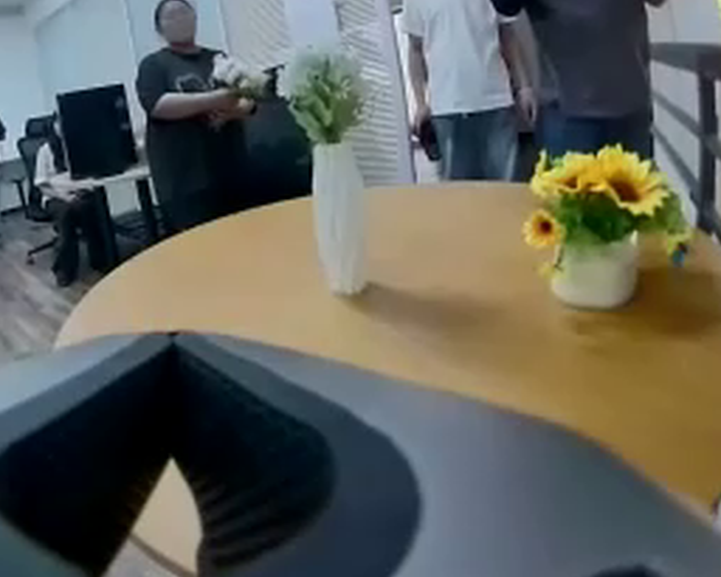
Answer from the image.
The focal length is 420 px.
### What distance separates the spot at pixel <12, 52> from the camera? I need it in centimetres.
282.2 cm

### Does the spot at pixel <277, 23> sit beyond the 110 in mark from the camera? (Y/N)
N

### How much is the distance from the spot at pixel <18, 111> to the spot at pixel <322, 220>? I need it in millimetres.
4475 mm

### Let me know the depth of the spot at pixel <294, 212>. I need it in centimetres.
94.7 cm

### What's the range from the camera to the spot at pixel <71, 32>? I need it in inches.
103.7 in

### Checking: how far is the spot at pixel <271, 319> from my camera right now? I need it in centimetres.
56.3 cm

